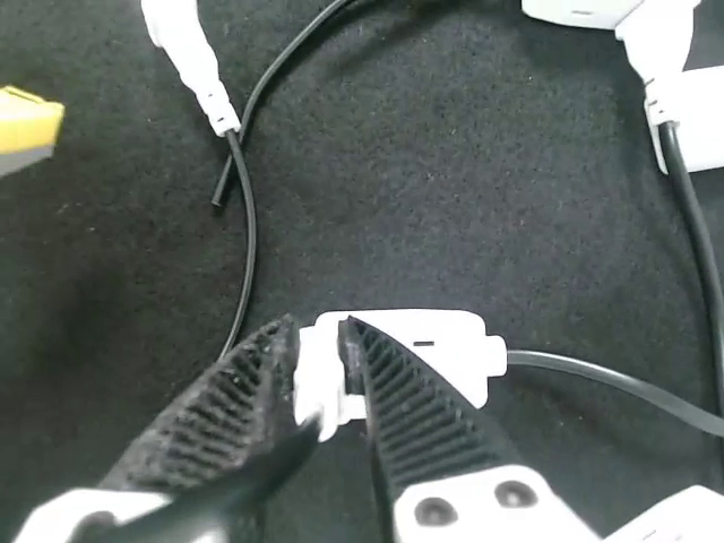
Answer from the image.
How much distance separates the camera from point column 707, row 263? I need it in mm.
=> 177 millimetres
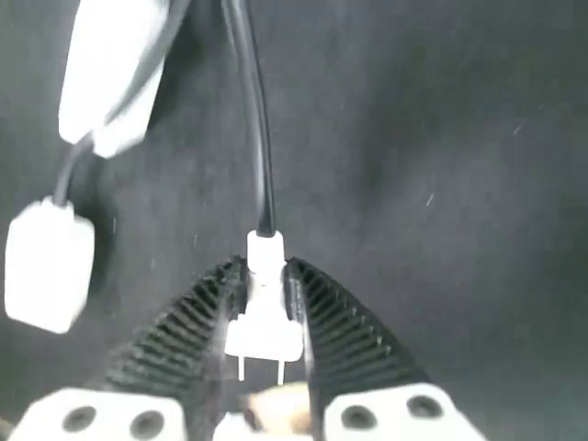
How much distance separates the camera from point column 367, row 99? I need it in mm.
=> 161 millimetres
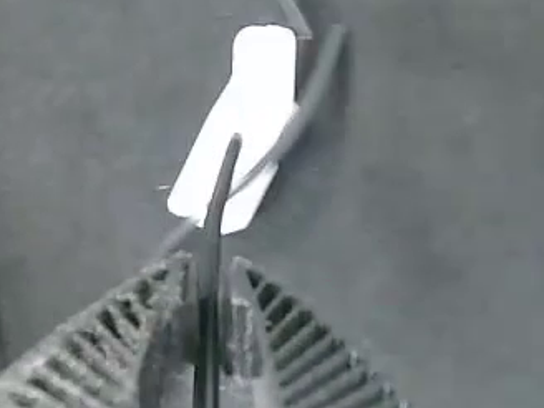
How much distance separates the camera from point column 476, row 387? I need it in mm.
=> 263 millimetres
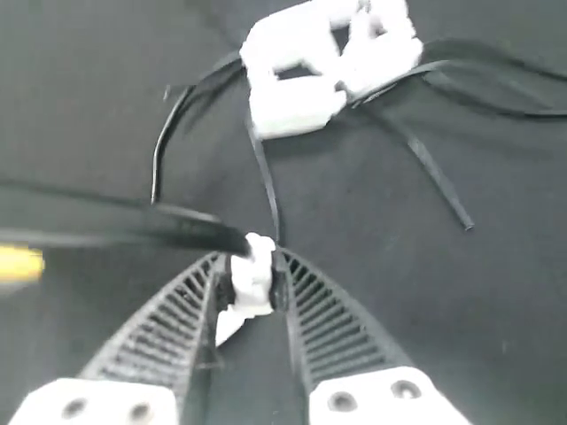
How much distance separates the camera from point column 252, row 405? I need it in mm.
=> 208 millimetres
